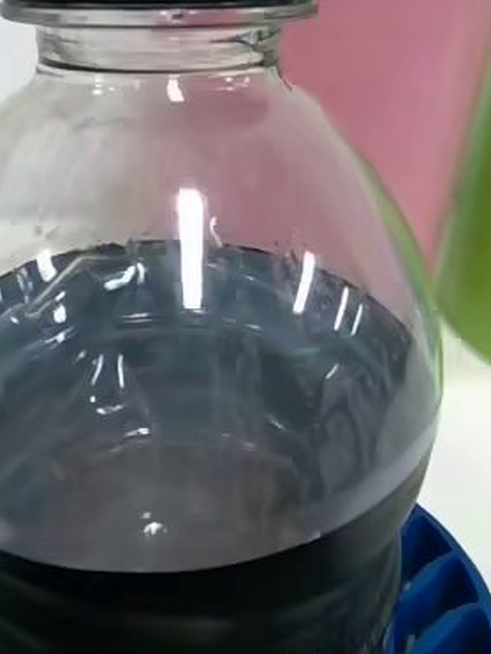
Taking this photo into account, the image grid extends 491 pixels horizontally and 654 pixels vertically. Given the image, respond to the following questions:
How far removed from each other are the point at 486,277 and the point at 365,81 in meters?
0.18

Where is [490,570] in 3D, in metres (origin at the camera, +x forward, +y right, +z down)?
(0.291, 0.095, 0.094)

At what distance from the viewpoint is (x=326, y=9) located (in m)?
0.23

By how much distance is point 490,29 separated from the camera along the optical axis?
25.9 centimetres

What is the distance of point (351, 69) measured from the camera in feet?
0.78

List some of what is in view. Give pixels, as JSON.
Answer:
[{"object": "PET bottle", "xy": [168, 395]}]

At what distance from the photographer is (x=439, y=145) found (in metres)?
0.28

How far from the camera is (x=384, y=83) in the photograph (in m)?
0.24

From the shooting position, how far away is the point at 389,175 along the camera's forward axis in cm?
27.0

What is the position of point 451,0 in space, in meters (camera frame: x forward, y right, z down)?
(0.232, 0.070, -0.111)

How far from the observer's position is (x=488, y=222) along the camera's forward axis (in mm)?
378

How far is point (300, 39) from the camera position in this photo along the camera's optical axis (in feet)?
0.76
